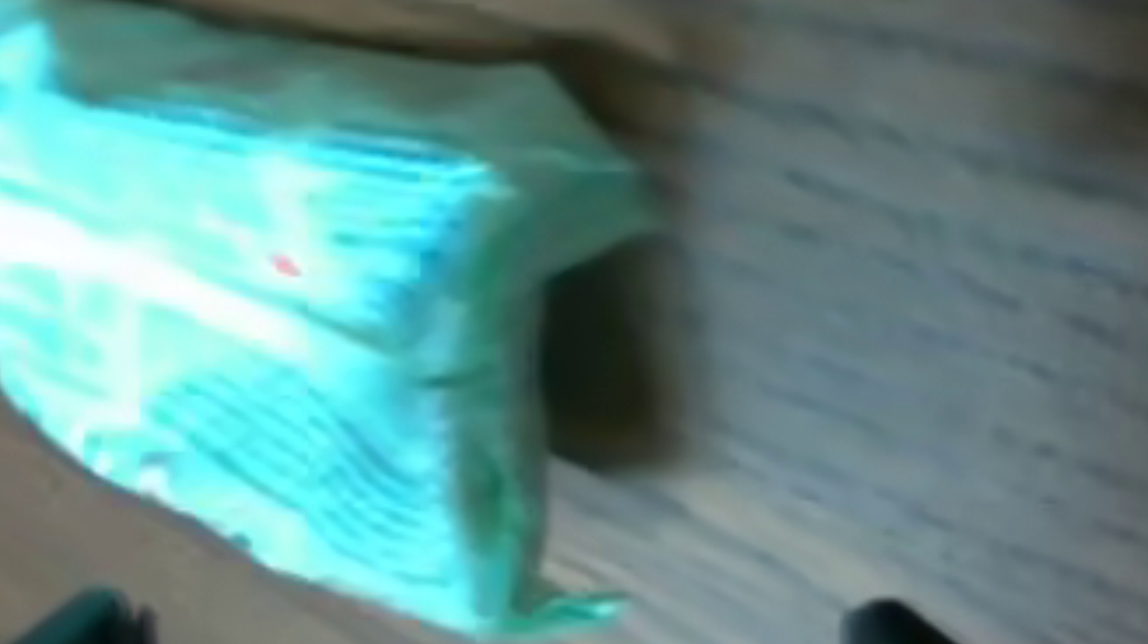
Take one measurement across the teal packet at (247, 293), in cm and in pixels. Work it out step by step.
Physical size ≈ 6.8 cm
Edges: (210, 527), (289, 40)
Apparent size = √((289 − 210)² + (527 − 40)²) = 493 px
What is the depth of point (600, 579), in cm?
17.3
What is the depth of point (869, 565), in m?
0.147
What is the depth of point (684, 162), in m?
0.131
